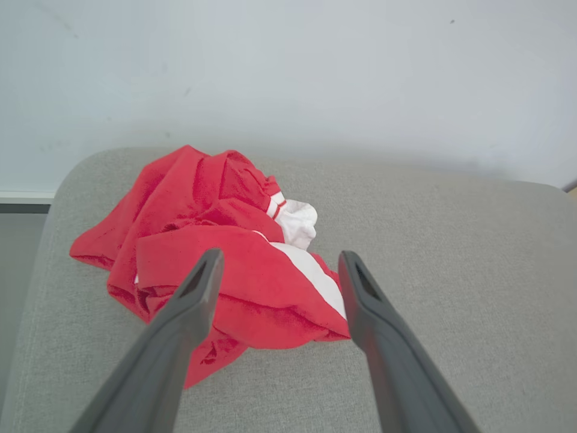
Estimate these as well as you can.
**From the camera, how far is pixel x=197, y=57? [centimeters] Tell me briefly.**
Pixel x=197, y=57 lies at roughly 40.2 cm from the camera.

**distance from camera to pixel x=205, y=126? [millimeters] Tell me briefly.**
The distance between the lens and pixel x=205, y=126 is 489 mm.

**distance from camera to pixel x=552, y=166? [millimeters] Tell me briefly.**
Relative to the camera, pixel x=552, y=166 sits at a depth of 613 mm.

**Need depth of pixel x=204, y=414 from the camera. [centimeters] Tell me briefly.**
Measured from the camera, pixel x=204, y=414 is 20.9 cm away.

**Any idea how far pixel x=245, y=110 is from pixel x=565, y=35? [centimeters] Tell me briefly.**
The direct distance between pixel x=245, y=110 and pixel x=565, y=35 works out to 46.7 cm.

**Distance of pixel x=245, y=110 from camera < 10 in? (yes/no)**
No.

